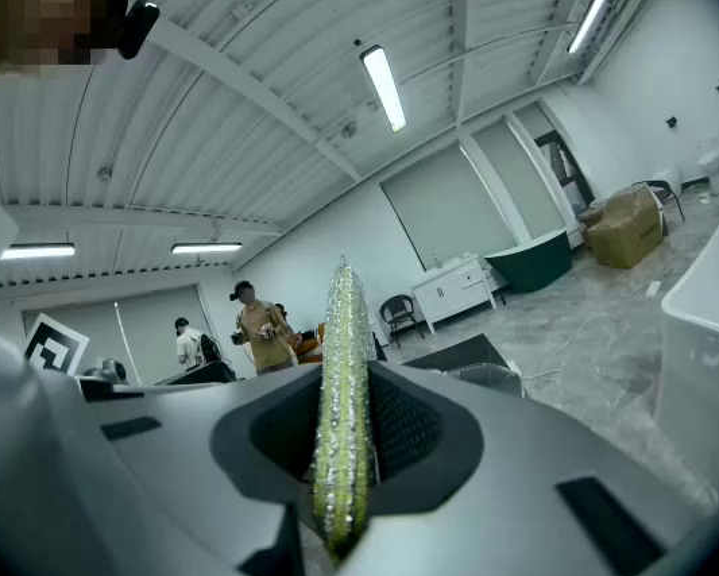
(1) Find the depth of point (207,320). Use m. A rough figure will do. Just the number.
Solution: 3.8
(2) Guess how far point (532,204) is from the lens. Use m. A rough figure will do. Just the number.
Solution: 2.6
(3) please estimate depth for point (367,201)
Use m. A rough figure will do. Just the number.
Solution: 3.5
